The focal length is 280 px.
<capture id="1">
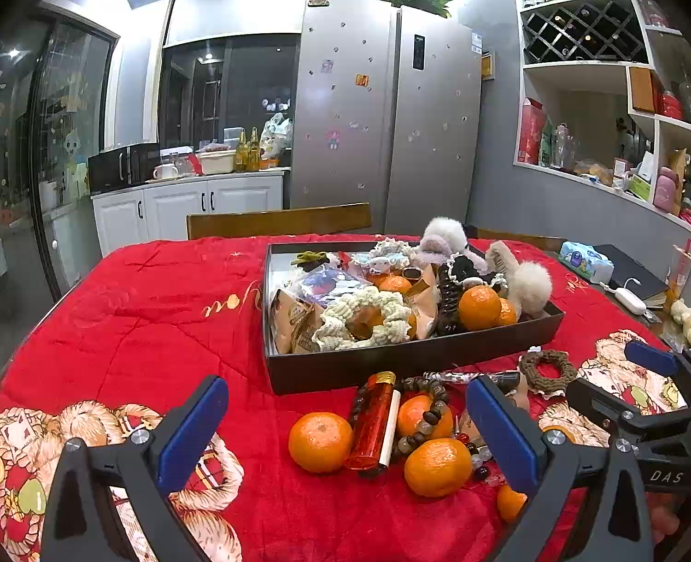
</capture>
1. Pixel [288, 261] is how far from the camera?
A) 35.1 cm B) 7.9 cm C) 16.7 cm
A
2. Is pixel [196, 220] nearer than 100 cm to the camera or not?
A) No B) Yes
B
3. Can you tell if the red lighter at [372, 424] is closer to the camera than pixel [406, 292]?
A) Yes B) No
A
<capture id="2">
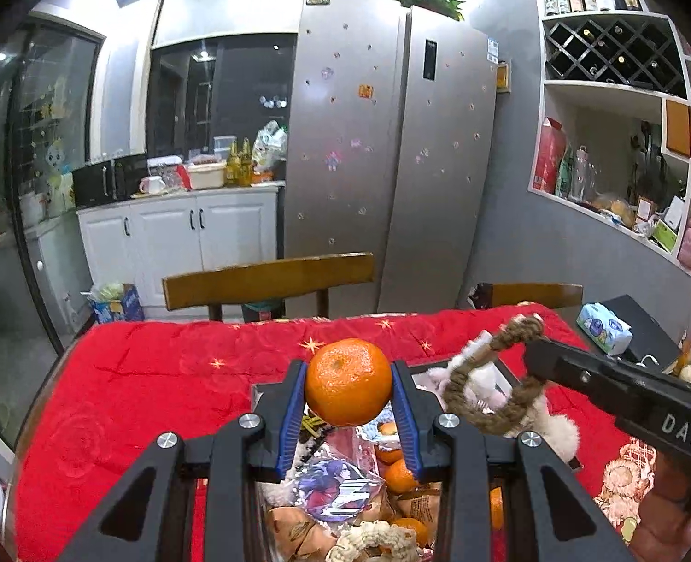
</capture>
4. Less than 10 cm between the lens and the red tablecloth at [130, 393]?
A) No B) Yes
A
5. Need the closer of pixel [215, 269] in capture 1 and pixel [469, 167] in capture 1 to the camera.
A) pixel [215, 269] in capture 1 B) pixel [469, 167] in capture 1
A
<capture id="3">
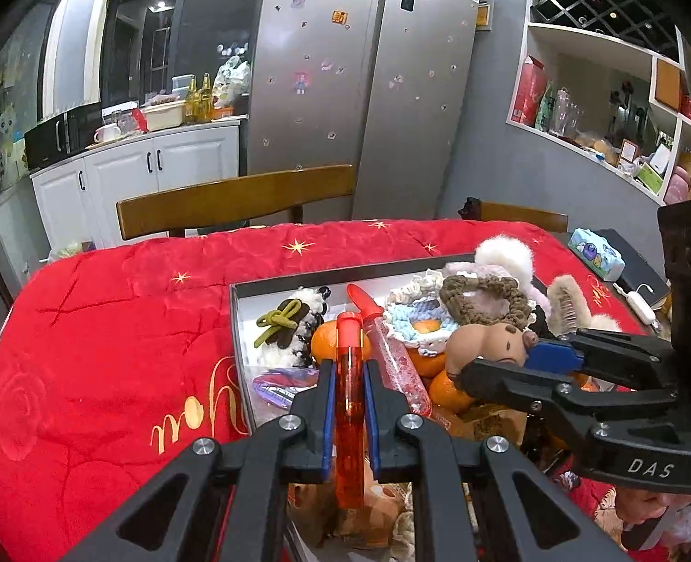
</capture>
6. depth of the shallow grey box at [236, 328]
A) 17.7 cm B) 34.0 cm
A
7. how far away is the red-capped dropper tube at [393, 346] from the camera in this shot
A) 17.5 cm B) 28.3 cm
A
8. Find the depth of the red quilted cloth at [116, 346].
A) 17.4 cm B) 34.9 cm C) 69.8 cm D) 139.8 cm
A
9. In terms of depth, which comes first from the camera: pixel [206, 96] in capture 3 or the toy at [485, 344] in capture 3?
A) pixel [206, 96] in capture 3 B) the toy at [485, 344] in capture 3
B
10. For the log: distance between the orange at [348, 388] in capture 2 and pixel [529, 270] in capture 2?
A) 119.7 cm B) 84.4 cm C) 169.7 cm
A
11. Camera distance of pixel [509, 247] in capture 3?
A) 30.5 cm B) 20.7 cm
B
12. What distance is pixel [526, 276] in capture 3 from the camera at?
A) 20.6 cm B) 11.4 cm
A
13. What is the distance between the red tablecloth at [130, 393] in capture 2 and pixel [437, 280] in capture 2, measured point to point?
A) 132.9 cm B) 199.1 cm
A
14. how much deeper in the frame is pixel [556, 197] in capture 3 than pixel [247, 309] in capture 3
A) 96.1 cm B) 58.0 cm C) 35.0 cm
B
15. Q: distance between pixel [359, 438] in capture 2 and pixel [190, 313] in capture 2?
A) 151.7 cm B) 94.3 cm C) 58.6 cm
A
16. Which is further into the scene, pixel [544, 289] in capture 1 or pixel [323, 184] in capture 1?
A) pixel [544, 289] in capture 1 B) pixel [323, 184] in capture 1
B
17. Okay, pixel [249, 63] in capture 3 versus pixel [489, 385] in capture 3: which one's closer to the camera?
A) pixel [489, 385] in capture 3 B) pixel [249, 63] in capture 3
A
